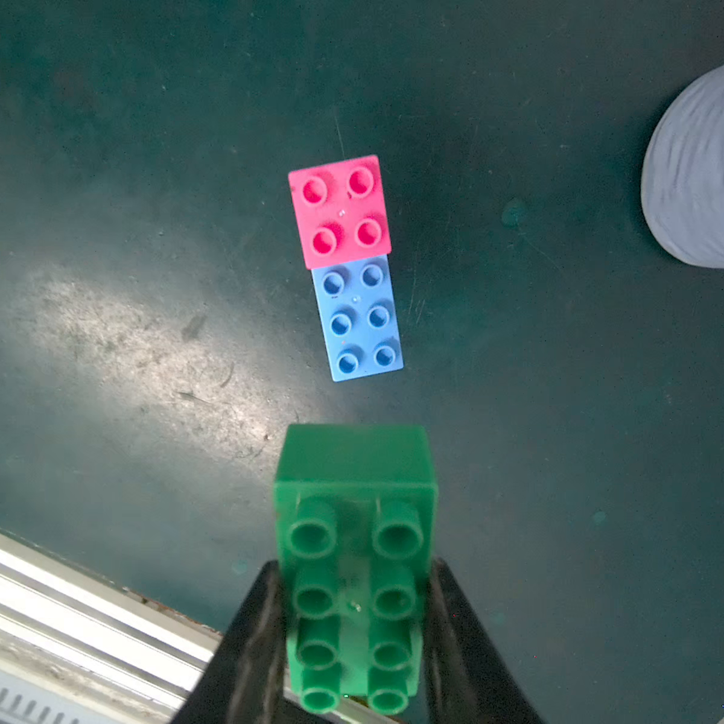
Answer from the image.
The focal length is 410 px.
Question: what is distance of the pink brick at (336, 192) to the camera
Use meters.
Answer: ~0.148 meters.

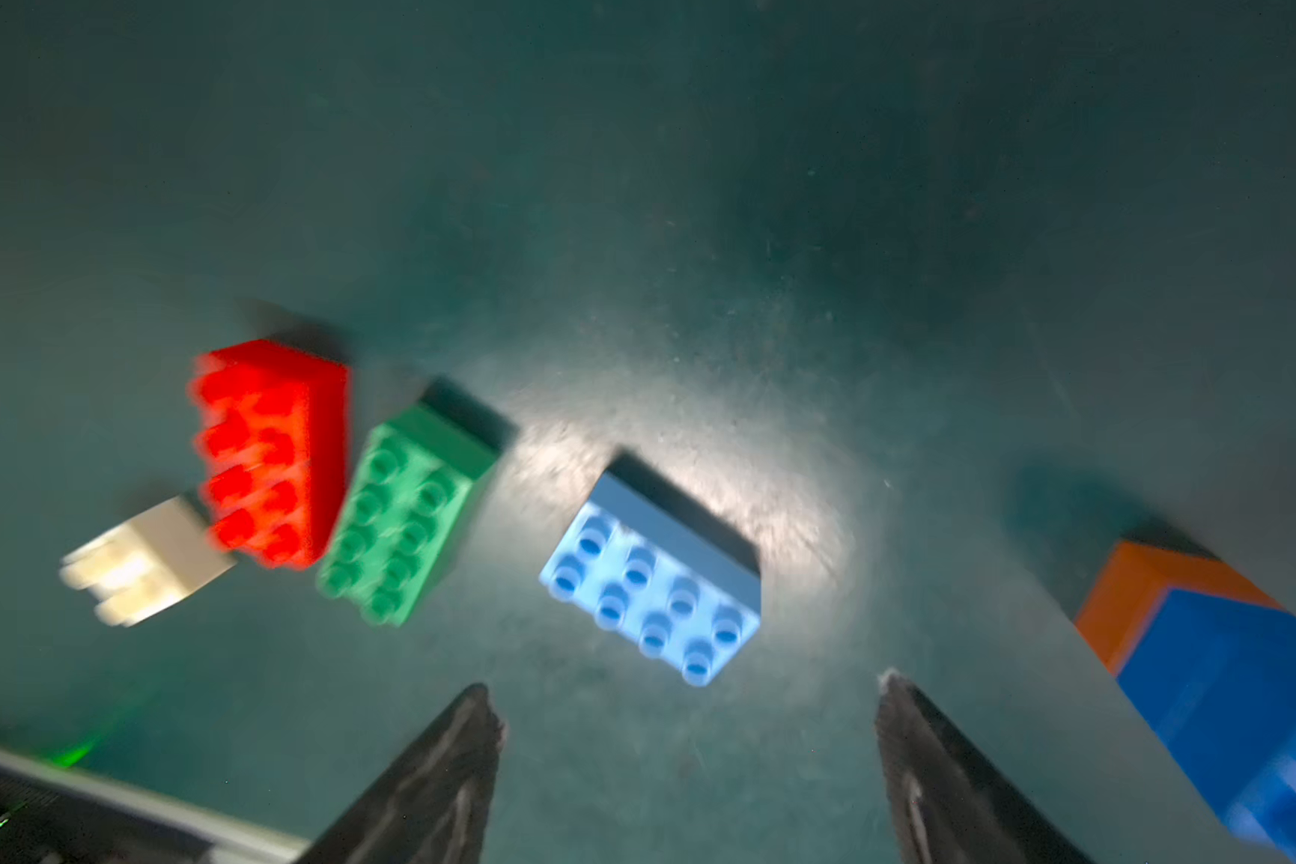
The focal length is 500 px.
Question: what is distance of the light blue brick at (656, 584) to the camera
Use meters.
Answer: ~0.153 meters.

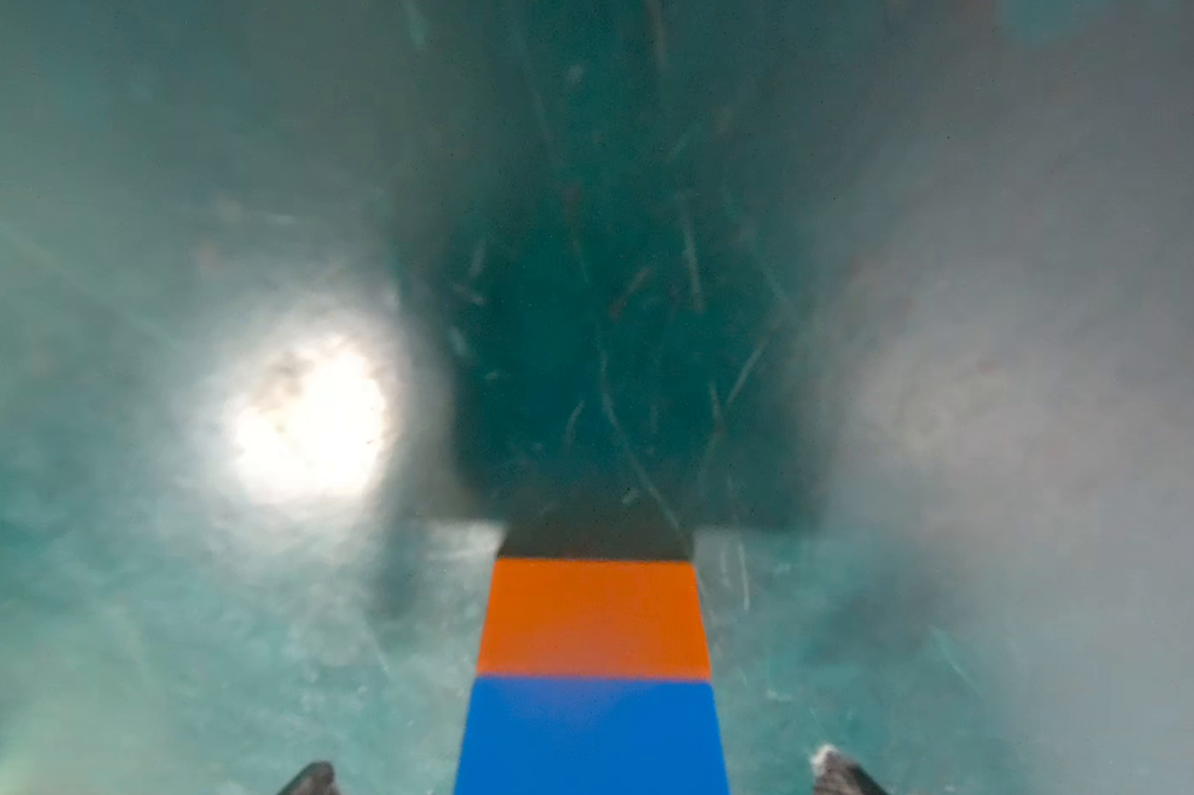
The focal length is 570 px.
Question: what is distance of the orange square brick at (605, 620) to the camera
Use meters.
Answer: ~0.079 meters.

